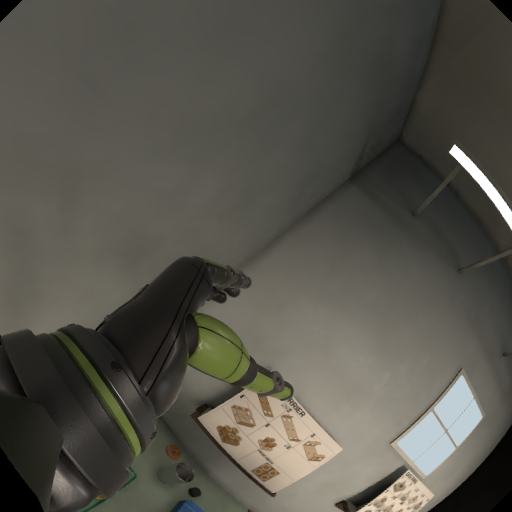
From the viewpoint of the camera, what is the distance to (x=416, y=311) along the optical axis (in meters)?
0.584

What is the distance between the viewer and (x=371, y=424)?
499mm

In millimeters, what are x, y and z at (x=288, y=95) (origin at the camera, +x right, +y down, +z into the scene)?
(55, -271, 277)

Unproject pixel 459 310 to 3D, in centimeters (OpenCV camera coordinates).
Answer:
(81.9, 21.9, 53.4)

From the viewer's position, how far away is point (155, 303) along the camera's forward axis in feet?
0.271

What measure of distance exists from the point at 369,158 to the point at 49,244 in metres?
1.049

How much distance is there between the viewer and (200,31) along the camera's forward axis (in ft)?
0.411

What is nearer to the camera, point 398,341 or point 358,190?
point 398,341

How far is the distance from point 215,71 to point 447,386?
1132 millimetres

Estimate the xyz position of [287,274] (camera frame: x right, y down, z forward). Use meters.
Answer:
(0.109, 0.064, 0.716)

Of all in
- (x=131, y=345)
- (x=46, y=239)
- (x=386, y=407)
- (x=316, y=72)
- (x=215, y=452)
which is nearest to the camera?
(x=131, y=345)

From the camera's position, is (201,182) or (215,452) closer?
(201,182)

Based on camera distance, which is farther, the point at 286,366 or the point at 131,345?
the point at 286,366

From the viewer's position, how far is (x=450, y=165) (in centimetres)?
59.2

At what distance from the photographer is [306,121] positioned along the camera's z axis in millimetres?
357

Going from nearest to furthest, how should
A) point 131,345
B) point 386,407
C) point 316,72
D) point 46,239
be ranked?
point 131,345 < point 46,239 < point 316,72 < point 386,407

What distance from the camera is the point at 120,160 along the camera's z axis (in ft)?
0.664

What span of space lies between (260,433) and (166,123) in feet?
2.637

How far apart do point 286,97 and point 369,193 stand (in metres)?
0.617

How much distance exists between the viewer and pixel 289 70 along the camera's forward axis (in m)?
0.232

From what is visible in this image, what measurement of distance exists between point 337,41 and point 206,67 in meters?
0.255

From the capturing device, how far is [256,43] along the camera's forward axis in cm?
16.9

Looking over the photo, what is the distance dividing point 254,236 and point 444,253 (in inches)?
30.64
